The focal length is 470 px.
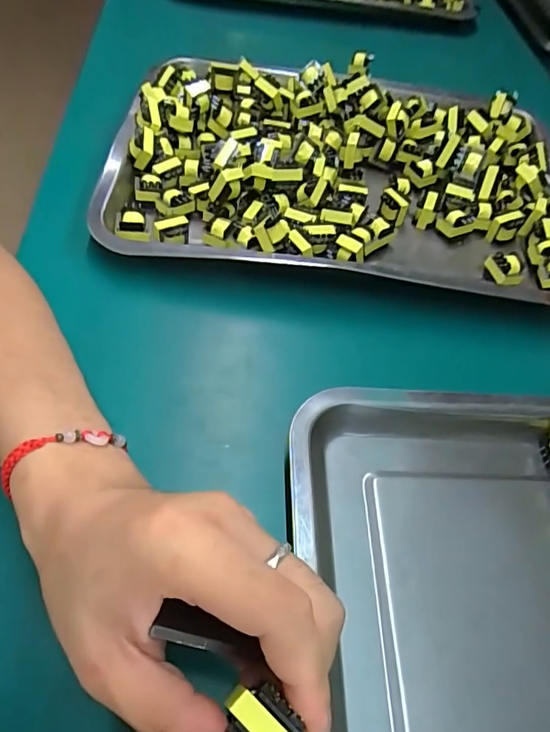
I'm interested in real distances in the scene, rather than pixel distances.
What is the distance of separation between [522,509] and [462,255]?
0.225 m

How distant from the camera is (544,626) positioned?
0.762ft

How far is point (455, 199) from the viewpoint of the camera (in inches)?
17.35

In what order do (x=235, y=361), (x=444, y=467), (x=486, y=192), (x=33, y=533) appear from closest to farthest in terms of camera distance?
1. (x=33, y=533)
2. (x=444, y=467)
3. (x=235, y=361)
4. (x=486, y=192)

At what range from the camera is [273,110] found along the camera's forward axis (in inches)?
18.85

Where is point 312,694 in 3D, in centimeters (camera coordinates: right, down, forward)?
(1.1, 9.7, 12.2)

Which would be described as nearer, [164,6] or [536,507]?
[536,507]

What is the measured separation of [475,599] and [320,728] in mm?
147

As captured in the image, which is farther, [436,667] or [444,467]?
[444,467]

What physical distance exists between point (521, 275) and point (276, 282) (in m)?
0.186

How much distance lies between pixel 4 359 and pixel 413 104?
45.8cm

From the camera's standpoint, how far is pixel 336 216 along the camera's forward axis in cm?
39.0

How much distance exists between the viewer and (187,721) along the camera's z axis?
0.408ft

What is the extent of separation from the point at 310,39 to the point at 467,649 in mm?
717

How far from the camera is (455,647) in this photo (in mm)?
219

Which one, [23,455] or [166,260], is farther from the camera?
[166,260]

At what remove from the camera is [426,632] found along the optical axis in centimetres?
22.1

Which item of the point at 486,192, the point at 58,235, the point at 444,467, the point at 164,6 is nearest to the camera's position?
the point at 444,467

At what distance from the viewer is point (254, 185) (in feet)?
1.311

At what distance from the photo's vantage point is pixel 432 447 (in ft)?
0.963

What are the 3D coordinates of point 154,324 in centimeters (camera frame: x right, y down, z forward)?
(-8.5, -2.4, 33.5)

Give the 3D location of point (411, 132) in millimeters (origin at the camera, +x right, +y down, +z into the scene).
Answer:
(122, -202, 479)

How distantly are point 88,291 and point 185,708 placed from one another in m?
0.290
